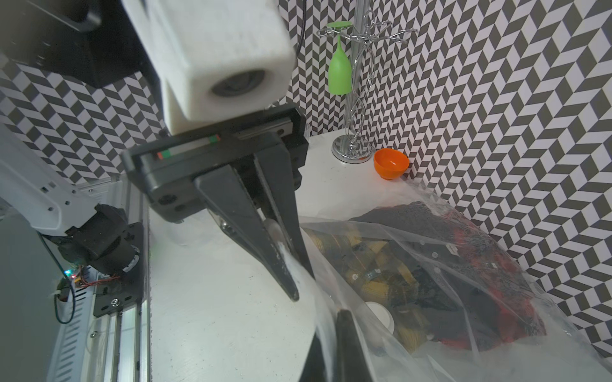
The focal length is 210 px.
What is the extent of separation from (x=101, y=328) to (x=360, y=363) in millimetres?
517

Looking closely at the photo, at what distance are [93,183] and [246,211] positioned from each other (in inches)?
28.93

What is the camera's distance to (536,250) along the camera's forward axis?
1.411ft

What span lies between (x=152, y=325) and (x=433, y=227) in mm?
628

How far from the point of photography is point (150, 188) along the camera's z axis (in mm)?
101

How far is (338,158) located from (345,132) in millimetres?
157

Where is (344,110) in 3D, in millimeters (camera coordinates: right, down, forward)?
(113, -303, 810)

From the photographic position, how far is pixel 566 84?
1.100 ft

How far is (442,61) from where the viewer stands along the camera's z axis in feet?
1.560

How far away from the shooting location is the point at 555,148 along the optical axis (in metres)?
0.367

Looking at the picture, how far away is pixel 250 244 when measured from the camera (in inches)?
4.53

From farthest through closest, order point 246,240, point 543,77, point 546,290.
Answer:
1. point 546,290
2. point 543,77
3. point 246,240

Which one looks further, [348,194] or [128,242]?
[348,194]

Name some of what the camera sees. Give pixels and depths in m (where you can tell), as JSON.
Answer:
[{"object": "vacuum bag", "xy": [530, 347]}, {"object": "folded shirt", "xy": [463, 281]}, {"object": "tabletop", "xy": [214, 314], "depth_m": 0.398}]

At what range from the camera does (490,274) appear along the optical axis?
0.462 metres

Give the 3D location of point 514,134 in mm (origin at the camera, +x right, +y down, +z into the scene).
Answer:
(381, -112, 408)

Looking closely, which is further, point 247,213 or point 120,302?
point 120,302

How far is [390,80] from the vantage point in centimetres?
61.6
